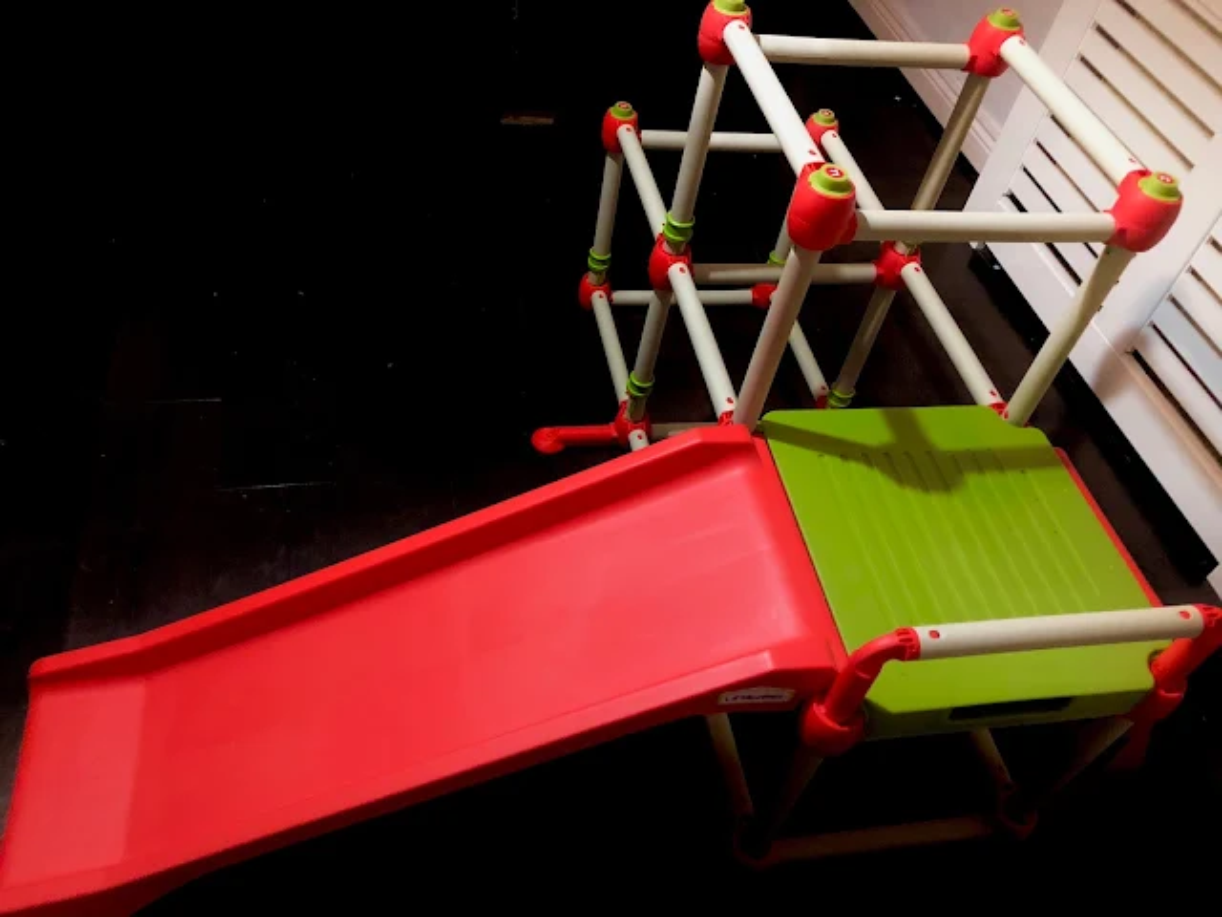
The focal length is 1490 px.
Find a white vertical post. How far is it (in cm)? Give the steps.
Pixel: (1068, 333)
Edge pixels: (1011, 421), (1121, 249)
Size in the image = √((1121 − 1011)² + (421 − 249)²) = 204 px
Real size ≈ 27.7 cm
Depth = focal length × real size ÷ size in the image = 1490 × 27.7 ÷ 204 = 202.3 cm
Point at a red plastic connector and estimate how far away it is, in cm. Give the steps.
Pixel: (852, 692)
Edge pixels: (812, 747), (905, 627)
Size in the image = √((905 − 812)² + (747 − 627)²) = 152 px
Real size ≈ 18.1 cm
Depth = focal length × real size ÷ size in the image = 1490 × 18.1 ÷ 152 = 177.4 cm
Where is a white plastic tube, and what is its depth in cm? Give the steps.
Pixel: (1056, 633)
Edge pixels: (923, 640), (1201, 621)
Size in the image = √((1201 − 923)² + (640 − 621)²) = 279 px
Real size ≈ 31.9 cm
Depth = focal length × real size ÷ size in the image = 1490 × 31.9 ÷ 279 = 170.4 cm
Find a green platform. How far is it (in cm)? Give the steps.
Pixel: (959, 560)
Edge pixels: (779, 411), (1127, 709)
Size in the image = √((1127 − 779)² + (709 − 411)²) = 458 px
Real size ≈ 59.8 cm
Depth = focal length × real size ÷ size in the image = 1490 × 59.8 ÷ 458 = 194.5 cm
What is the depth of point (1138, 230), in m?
1.868
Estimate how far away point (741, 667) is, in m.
1.793
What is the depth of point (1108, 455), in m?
2.765
